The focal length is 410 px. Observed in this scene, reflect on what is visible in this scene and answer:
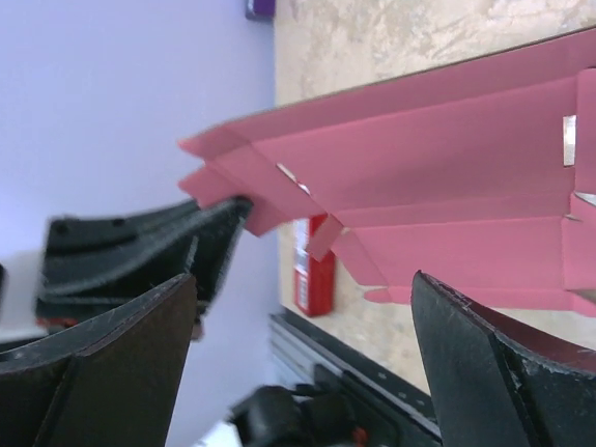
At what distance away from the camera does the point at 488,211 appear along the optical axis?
206 millimetres

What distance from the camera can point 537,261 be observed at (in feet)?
0.761

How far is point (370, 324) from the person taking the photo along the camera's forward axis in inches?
19.06

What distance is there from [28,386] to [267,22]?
790 millimetres

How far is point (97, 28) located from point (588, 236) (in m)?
0.712

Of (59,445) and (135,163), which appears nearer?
(59,445)

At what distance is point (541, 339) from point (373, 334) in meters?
0.411

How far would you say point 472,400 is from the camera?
94 millimetres

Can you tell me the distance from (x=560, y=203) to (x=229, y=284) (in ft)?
2.068

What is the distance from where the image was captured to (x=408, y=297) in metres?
0.304

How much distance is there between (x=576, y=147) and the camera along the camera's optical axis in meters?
0.148

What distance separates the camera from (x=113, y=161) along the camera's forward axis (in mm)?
669

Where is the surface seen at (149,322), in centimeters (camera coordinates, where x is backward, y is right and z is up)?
(-10.6, -3.9, -2.6)

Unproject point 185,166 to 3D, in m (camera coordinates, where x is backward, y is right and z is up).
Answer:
(-0.714, -0.196, 0.099)

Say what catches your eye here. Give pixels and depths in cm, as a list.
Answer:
- paper box [432,155]: 17.6 cm

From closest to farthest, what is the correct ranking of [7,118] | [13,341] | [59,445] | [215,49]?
[59,445] < [13,341] < [7,118] < [215,49]

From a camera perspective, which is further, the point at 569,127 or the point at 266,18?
the point at 266,18

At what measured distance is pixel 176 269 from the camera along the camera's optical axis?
0.815ft
